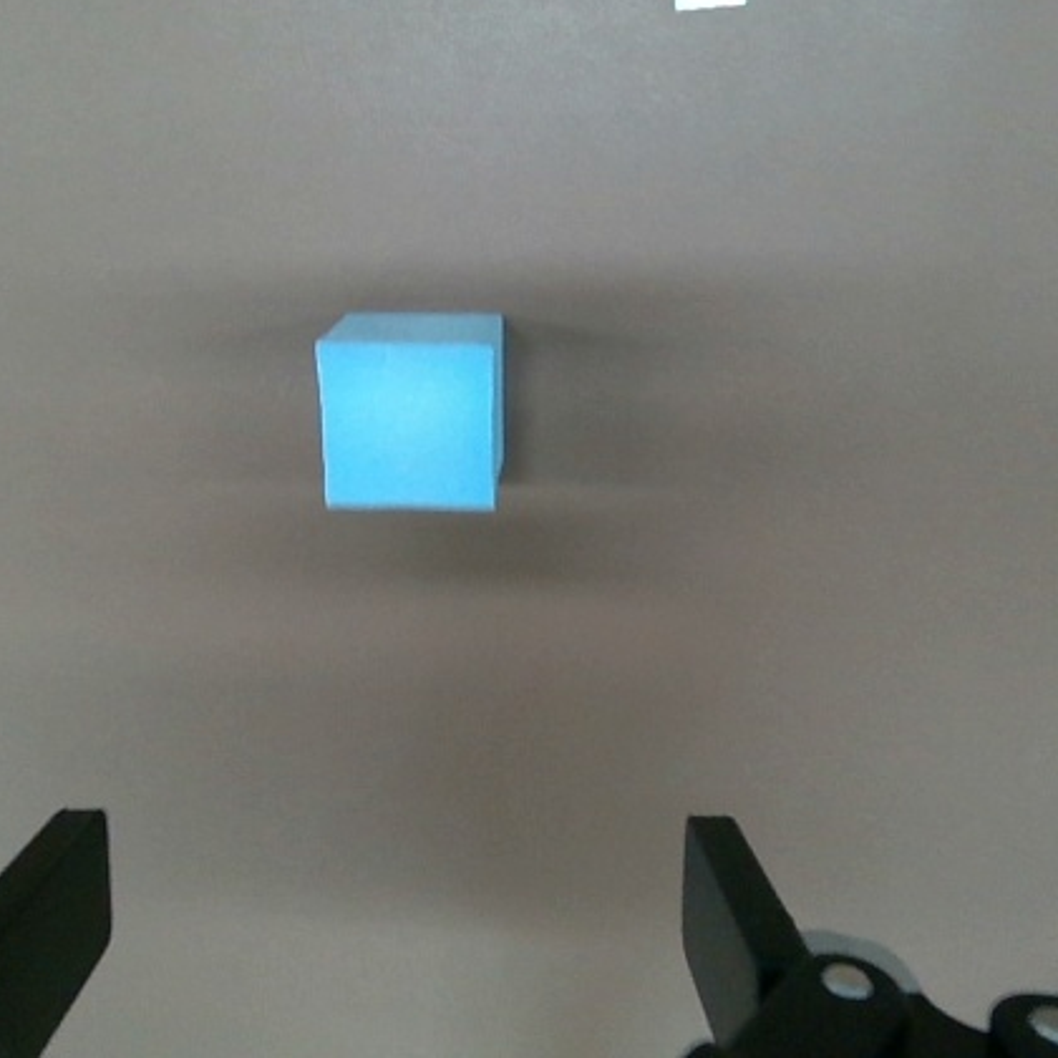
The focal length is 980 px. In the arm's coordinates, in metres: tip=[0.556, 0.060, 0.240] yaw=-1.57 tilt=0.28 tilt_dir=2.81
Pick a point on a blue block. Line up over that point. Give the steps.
Blue block: pixel (409, 409)
Where the gripper would land: (483, 444)
Error right in the picture ≈ -0.026 m
Error up in the picture ≈ 0.013 m
Picture right, in the arm's axes = (cos(yaw), sin(yaw)) = (cos(-1.57), sin(-1.57)) = (0.001, -1.000)
Picture up, in the arm's axes = (-sin(yaw), cos(yaw)) = (1.000, 0.001)
Move = error right × picture right + error up × picture up = -0.026 × (0.001, -1.000) + 0.013 × (1.000, 0.001) = (0.013, 0.026) m
New position = tip + move = (0.556, 0.060) + (0.013, 0.026) = (0.569, 0.086) m
Length of the move = √(0.013² + 0.026²) = 0.029 m
Already lined up (within 0.02 m)? 0.029 ≥ 0.02, so no
